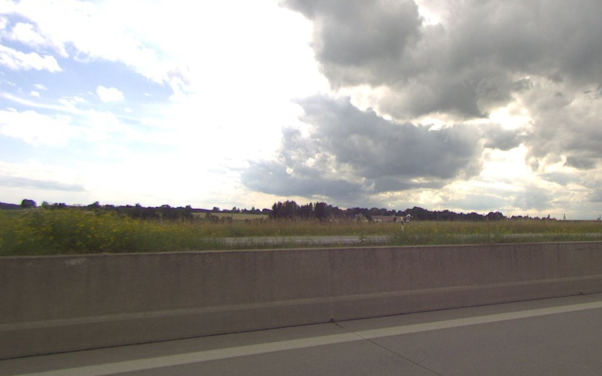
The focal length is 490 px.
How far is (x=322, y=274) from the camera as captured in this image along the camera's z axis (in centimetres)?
636

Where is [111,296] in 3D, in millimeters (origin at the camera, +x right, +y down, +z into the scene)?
(-1960, 1095, 5401)

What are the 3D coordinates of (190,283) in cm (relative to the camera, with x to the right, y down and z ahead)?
(-122, 104, 569)

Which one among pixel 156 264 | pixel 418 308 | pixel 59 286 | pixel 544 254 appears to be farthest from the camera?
pixel 544 254

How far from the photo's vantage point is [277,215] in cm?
3094

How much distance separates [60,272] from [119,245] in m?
0.80

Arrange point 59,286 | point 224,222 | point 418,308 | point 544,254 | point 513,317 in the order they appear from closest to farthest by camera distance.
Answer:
point 59,286, point 513,317, point 418,308, point 544,254, point 224,222

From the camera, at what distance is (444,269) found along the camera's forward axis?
281 inches

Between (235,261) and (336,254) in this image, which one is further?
(336,254)

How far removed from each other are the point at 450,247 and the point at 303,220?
24.1 meters

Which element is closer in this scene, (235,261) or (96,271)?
(96,271)

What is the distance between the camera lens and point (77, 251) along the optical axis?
17.8 feet

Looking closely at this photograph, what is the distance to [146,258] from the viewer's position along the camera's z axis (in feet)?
18.2

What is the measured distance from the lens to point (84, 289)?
5269mm

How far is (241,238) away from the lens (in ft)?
25.3

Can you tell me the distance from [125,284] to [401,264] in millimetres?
3561

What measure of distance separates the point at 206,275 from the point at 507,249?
4879 mm

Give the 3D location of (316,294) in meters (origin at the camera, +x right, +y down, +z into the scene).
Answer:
(0.21, 1.31, 6.25)

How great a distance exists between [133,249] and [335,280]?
247cm

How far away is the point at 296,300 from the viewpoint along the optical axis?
603 cm

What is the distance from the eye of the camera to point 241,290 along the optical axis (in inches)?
231

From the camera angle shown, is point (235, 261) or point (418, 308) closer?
point (235, 261)

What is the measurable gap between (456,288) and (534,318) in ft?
4.16
